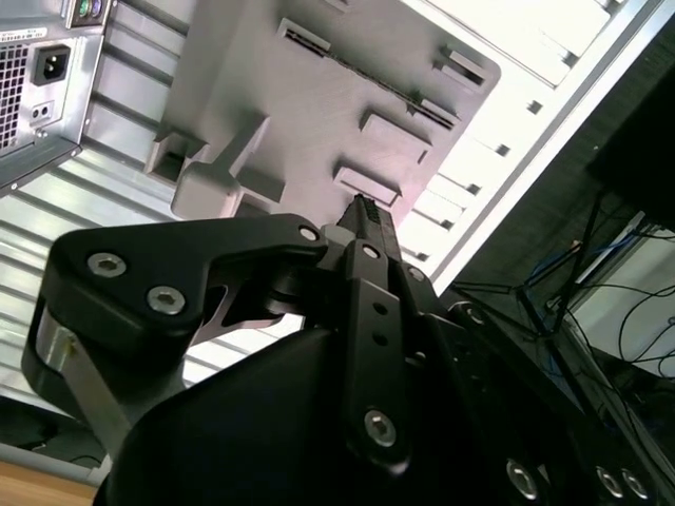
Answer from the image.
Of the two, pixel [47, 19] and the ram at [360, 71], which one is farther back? The ram at [360, 71] sits farther back.
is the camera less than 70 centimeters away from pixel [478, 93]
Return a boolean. true
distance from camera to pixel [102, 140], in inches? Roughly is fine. It's about 14 inches away.
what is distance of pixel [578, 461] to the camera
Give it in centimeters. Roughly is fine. 8 centimeters or so.
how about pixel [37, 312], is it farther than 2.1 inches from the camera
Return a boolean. true
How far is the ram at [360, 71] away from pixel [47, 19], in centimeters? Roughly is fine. Best guess: 19 centimeters.
